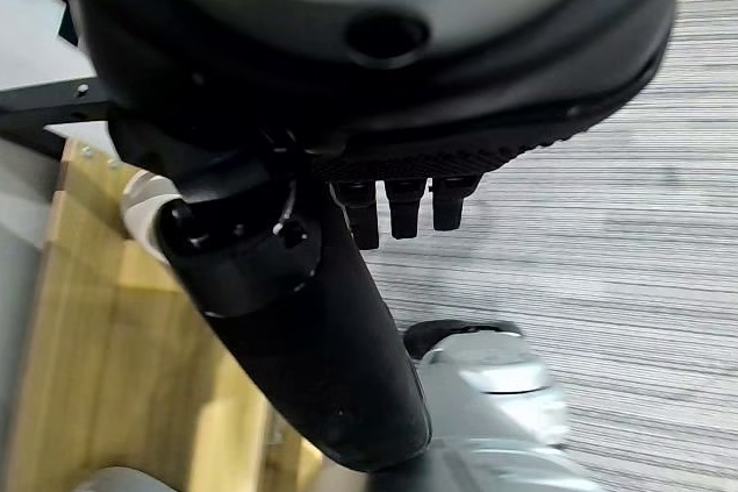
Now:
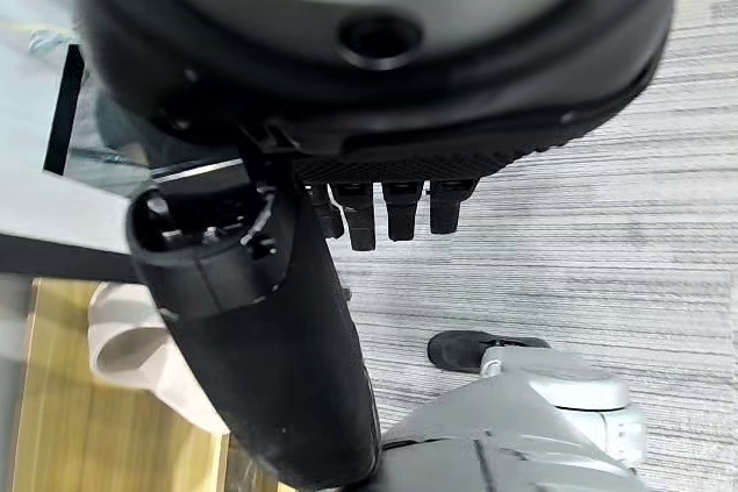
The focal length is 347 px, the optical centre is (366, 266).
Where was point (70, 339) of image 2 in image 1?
[98, 232]
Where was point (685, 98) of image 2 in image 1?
[717, 56]
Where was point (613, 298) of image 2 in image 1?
[650, 238]
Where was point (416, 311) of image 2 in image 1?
[451, 250]
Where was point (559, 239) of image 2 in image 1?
[599, 181]
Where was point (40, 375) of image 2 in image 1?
[63, 262]
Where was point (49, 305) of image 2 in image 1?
[80, 185]
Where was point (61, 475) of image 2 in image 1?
[74, 383]
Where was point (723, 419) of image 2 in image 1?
out of view
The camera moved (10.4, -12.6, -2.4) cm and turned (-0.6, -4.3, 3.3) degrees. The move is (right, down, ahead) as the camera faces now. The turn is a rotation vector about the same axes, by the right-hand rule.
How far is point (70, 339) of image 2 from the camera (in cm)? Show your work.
Same point in image 1: (98, 232)
Lens distortion: small
Corrected for the turn = (98, 232) rotated by (0.6, 4.3, -3.3) degrees = (136, 244)
Shift in y = 244 - 339 = -95 px
Pixels from centre = 244 - 266 = -22 px
Depth = (focal length * move down - pixels from centre * move ahead) / shift = (347 * (-12.6) - (-22) * (-2.4)) / (-95) = (-4372.2 - 52.8) / (-95) = -4425 / (-95) = 46.6 cm
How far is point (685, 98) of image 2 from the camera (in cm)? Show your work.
Same point in image 1: (717, 56)
Lens distortion: too large to triangulate
Depth: about 53.3 cm
